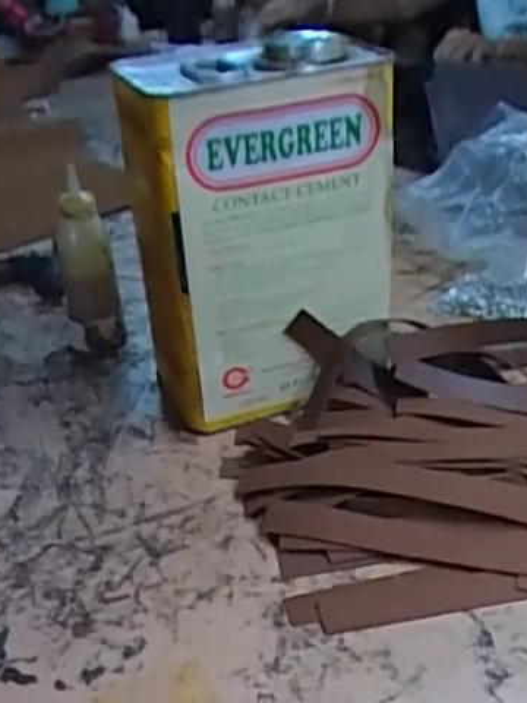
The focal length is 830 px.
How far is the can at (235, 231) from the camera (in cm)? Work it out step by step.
Edge pixels: (235, 42), (235, 426)
Real size ≈ 25.7 cm
Size in the image = 426 - 42 = 384 px
Distance = focal length * real size / size in the image = 830 * 25.7 / 384 = 55.5 cm
